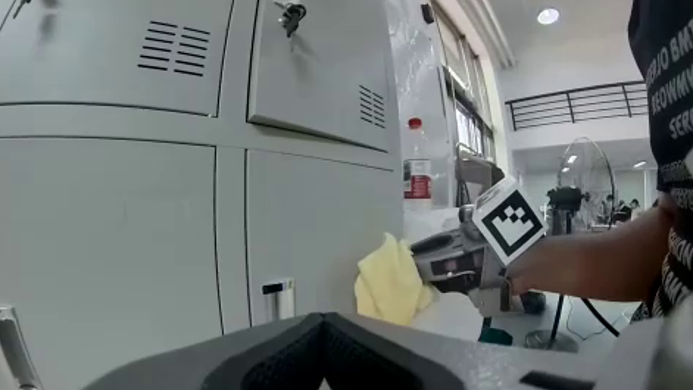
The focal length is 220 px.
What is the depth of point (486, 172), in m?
1.58
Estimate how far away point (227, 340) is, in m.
0.07
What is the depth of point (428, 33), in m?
1.59
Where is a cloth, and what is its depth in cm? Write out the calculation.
Location: (390, 290)
Endpoints: (363, 259), (417, 311)
Apparent size = √((417 - 363)² + (311 - 259)²) = 75 px
True size ≈ 9.3 cm
Depth = focal length · true size / apparent size = 220 · 9.3 / 75 = 27.3 cm
